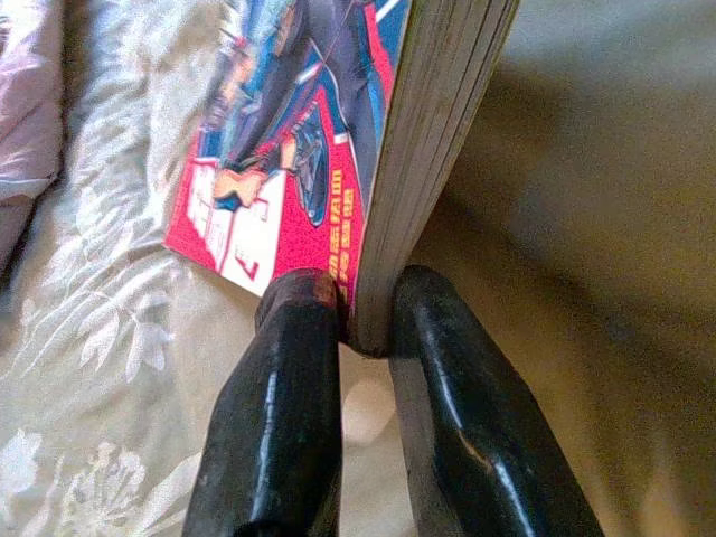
The camera is separated from point (437, 350) by 67 mm.
From the lens, the book @ (326, 147) is about 118 mm away.
The picture puts point (237, 385) at a depth of 64 mm.
Going straight from point (437, 350) to the book @ (326, 147) covers 70 mm.
